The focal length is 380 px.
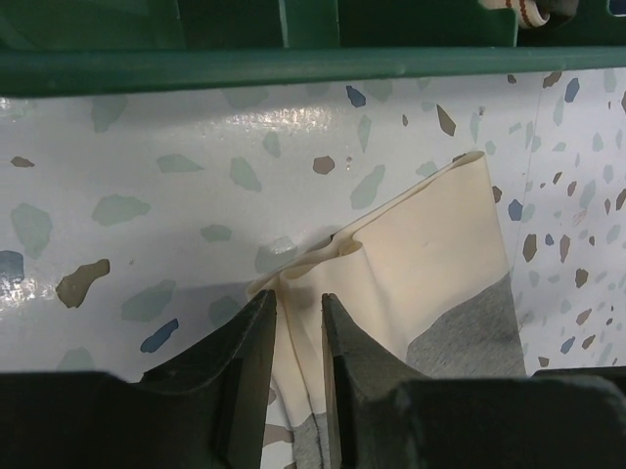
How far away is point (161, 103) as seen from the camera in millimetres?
126

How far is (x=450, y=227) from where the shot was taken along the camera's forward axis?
0.202 metres

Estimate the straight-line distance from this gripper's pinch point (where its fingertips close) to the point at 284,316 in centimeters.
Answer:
1.9

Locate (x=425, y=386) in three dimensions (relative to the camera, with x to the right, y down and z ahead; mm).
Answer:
(9, 13, 33)

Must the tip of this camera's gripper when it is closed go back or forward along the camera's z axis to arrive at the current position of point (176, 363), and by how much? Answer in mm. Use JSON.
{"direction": "back", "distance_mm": 69}

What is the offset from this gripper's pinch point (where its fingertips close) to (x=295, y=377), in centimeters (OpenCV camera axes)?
(-0.3, 3.9, 2.5)

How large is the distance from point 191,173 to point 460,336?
0.576ft

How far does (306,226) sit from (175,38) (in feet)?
0.272

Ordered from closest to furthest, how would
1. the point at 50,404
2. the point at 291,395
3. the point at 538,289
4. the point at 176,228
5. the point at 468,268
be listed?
1. the point at 50,404
2. the point at 176,228
3. the point at 291,395
4. the point at 468,268
5. the point at 538,289

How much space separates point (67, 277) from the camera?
0.124 m

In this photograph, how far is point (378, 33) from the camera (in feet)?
0.409

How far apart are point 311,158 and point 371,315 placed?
75 mm

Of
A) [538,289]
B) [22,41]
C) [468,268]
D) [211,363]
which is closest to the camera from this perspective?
[211,363]

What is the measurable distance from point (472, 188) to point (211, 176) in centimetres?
13.7

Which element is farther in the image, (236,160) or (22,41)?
(236,160)

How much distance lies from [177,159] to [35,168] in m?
0.041

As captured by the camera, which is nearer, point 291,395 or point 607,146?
point 291,395

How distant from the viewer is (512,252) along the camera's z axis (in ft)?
0.776

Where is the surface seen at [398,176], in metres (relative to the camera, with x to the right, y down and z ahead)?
(0.037, -0.029, 0.180)

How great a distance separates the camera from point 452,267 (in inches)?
8.30

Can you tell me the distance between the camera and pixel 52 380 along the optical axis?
0.107 feet

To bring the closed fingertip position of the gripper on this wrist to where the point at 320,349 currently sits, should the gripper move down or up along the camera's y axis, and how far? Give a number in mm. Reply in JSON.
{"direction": "down", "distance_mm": 25}

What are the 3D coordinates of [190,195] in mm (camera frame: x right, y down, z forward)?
(-46, -15, 137)

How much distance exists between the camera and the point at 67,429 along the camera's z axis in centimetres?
3.1

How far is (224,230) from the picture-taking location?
146 millimetres

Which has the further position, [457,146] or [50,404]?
[457,146]

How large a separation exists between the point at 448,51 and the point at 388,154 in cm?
10.3
